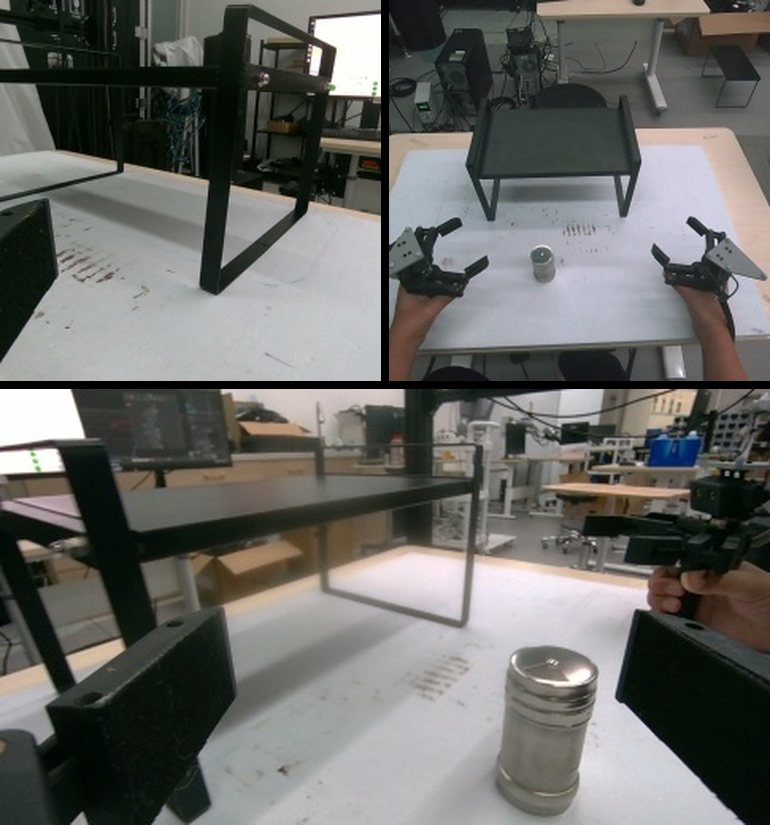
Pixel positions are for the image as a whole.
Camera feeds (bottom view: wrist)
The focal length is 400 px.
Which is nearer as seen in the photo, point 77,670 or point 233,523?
point 233,523

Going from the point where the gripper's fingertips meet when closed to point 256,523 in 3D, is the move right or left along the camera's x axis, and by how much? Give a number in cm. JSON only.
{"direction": "left", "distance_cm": 7.5}

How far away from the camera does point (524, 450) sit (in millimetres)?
4005

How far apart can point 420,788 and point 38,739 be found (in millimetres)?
257

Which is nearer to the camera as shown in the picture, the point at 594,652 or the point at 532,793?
the point at 532,793

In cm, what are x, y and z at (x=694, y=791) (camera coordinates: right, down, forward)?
(17.0, 10.1, 21.5)

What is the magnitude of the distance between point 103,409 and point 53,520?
1631mm

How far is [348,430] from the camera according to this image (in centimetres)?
325.8

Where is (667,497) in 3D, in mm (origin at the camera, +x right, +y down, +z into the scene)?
(948, -373, 1317)

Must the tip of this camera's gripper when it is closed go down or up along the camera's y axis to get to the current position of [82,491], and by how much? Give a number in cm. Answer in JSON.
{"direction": "up", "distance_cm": 4.3}

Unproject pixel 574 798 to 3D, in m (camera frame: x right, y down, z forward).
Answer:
(0.102, 0.103, 0.211)

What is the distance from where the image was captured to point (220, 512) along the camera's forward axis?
0.671 ft

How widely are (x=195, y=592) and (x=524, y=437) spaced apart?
3503 mm

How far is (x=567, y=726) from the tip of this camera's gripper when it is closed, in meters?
0.112

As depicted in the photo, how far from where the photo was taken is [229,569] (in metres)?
2.145

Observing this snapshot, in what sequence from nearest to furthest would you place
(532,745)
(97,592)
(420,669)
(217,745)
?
(532,745) < (217,745) < (420,669) < (97,592)

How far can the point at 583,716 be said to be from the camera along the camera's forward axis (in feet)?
0.588

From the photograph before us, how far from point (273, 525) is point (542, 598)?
0.381 m

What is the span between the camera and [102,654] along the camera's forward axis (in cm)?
37.4

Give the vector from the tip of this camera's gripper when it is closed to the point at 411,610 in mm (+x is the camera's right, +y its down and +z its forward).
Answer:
(20, 0, 347)

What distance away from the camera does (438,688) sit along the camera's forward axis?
1.026 ft

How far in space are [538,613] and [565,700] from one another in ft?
0.951

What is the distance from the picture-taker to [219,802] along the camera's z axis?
21.3cm

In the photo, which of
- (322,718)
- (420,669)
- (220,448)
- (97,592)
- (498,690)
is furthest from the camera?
(220,448)

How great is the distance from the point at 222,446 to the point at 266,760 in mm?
1716

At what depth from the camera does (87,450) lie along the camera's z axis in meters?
0.136

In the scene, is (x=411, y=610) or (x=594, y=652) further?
(x=411, y=610)
